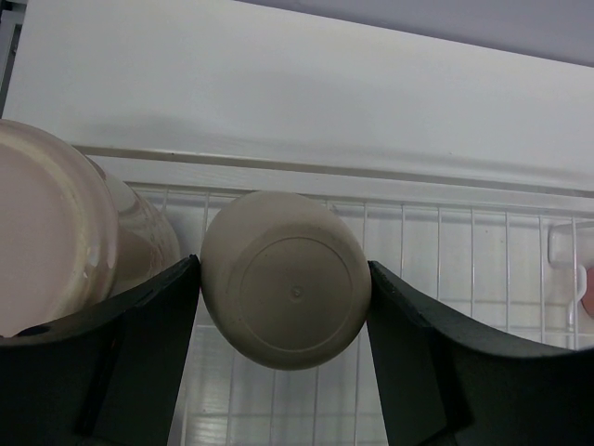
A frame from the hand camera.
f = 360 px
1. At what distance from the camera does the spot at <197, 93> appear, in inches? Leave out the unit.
11.3
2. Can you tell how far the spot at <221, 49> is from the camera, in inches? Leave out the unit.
11.6
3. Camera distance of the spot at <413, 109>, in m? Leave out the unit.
0.311
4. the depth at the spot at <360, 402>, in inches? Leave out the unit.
10.7
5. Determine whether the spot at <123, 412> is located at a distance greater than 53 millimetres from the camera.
yes
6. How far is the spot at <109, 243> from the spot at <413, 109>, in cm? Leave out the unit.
27.6
